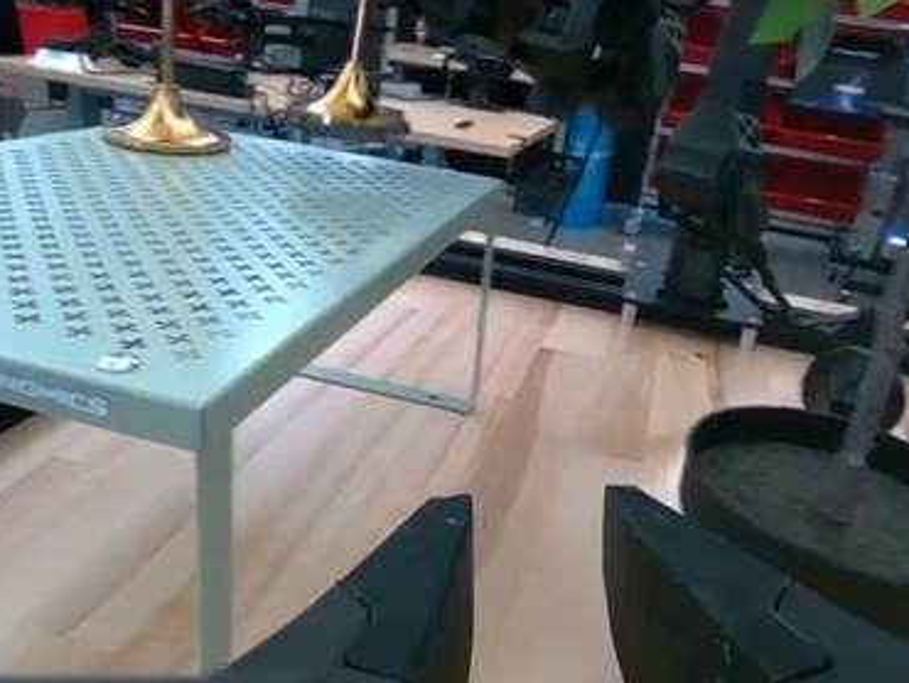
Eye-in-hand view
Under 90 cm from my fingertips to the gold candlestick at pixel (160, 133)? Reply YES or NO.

YES

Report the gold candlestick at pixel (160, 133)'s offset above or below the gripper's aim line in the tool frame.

up 3.9 cm

